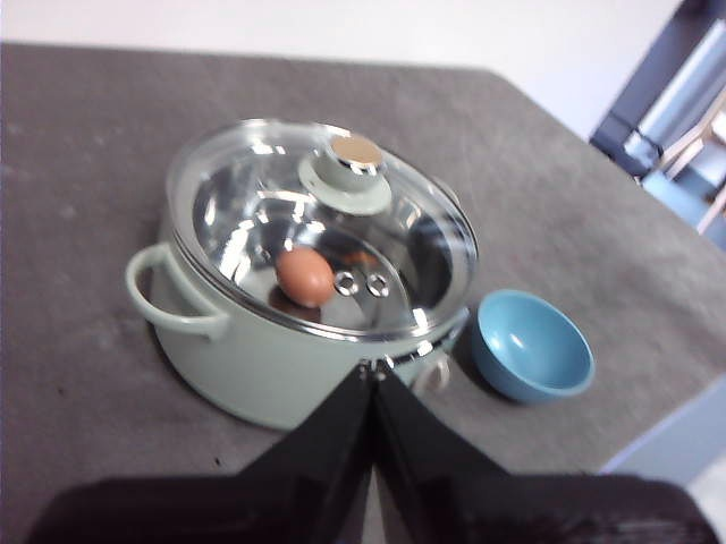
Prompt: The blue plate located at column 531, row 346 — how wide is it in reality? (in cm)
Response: 11.5 cm.

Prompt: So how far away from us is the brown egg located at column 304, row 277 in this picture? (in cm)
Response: 41.1 cm.

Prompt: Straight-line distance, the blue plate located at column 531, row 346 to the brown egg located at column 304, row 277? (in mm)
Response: 257 mm.

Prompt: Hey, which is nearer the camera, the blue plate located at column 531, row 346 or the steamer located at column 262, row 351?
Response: The steamer.

